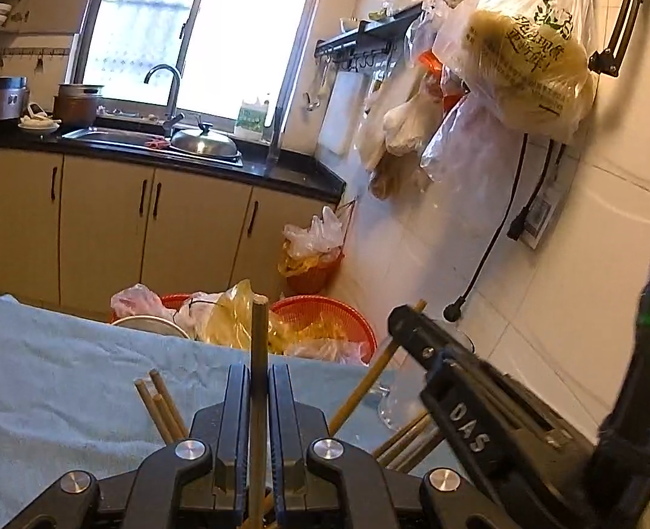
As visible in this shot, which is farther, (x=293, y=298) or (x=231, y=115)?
(x=231, y=115)

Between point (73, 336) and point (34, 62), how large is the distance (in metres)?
1.796

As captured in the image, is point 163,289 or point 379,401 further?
point 163,289

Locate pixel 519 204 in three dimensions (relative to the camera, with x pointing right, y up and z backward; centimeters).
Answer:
(35.5, 10.8, -60.4)

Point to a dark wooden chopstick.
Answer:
(259, 336)

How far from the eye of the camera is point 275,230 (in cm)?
144.8

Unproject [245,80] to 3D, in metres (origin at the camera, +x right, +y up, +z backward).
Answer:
(-0.380, 0.965, -1.755)

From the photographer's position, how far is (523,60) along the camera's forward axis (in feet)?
1.354

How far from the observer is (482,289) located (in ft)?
2.231

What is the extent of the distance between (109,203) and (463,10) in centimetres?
130.3

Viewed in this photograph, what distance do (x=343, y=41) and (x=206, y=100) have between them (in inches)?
31.80

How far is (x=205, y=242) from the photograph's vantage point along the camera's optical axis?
55.07 inches

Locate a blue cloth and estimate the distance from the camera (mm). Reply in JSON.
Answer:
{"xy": [19, 409], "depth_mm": 280}

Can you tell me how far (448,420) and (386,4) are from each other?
108.2 centimetres

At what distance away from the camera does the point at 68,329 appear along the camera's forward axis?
1.387ft

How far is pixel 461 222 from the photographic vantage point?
0.665 metres

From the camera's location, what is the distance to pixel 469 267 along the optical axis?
0.724 m

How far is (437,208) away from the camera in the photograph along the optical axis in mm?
859

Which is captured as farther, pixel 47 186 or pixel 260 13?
pixel 260 13
